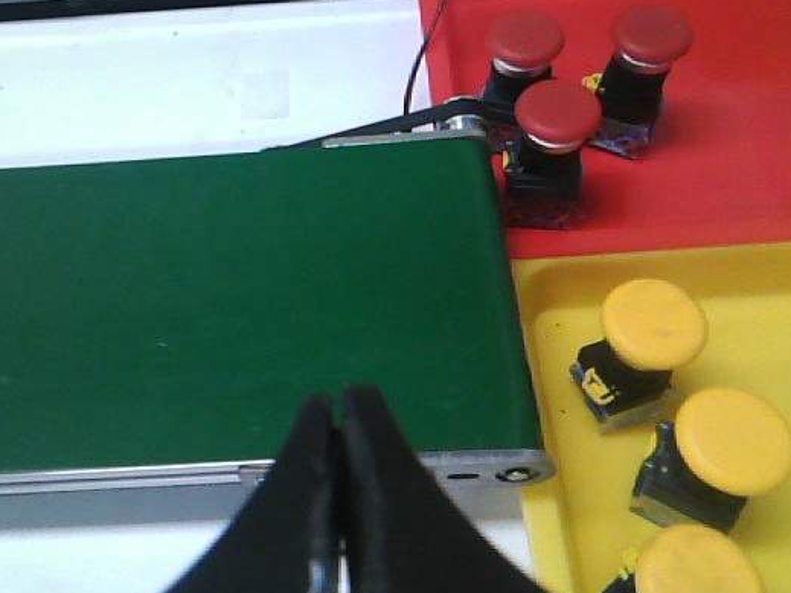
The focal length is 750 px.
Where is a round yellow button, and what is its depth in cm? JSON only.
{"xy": [736, 444], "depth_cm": 25.1}
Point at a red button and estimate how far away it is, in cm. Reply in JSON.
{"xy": [654, 34], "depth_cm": 36.0}
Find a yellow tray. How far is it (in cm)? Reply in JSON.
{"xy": [759, 293], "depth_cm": 36.1}
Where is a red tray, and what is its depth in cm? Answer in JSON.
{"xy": [732, 169], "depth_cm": 40.5}
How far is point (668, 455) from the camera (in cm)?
28.5
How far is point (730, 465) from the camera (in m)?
0.248
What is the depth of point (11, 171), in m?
0.355
